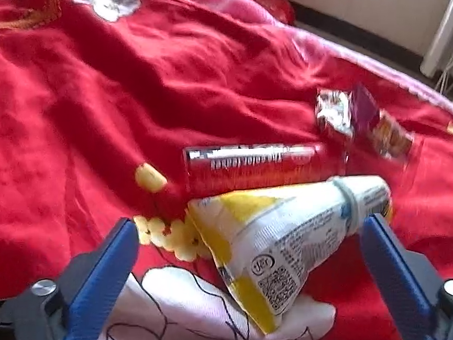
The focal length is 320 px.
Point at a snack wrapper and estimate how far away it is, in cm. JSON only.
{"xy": [267, 238], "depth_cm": 13.5}
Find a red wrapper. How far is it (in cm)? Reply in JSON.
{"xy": [238, 167], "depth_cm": 16.8}
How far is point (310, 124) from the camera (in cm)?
22.8
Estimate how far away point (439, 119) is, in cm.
28.2
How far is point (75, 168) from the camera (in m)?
0.174
